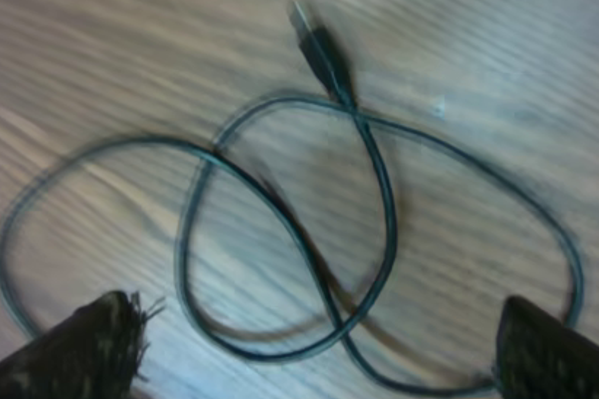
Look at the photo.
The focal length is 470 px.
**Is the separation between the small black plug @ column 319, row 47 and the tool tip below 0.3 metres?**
Yes

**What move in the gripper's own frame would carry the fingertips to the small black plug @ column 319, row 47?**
Left 0.002 metres, up 0.024 metres and forward 0.134 metres

